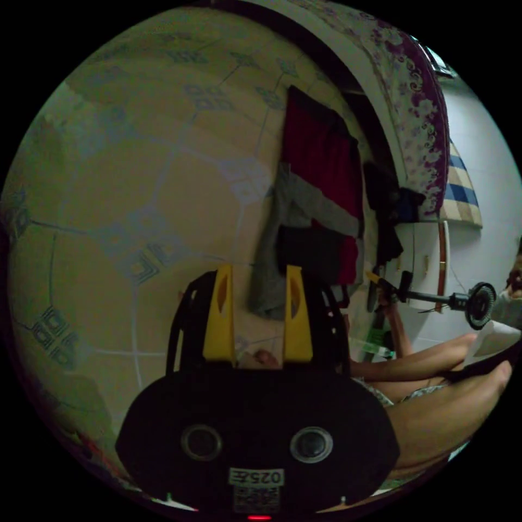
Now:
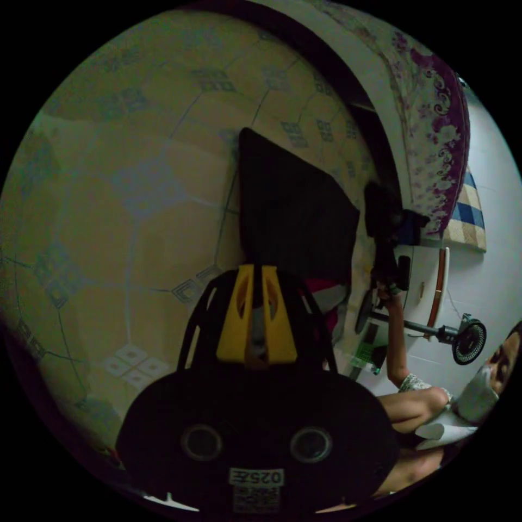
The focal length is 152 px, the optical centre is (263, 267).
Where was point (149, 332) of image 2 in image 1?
[178, 195]
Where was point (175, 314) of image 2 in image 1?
[211, 184]
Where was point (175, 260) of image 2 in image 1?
[222, 141]
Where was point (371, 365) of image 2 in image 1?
[384, 349]
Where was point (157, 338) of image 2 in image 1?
[184, 205]
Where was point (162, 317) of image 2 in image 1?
[198, 182]
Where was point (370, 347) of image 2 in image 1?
[380, 333]
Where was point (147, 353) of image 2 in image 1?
[164, 223]
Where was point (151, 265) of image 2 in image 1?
[201, 137]
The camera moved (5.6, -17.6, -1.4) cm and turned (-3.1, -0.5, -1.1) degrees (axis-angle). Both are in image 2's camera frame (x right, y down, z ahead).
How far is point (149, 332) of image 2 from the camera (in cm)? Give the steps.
Same point in image 1: (178, 195)
Lens distortion: too large to triangulate
Estimated depth ~ 15.6 cm
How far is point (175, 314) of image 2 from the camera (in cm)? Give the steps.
Same point in image 1: (211, 184)
Lens distortion: too large to triangulate
Estimated depth ~ 17.8 cm
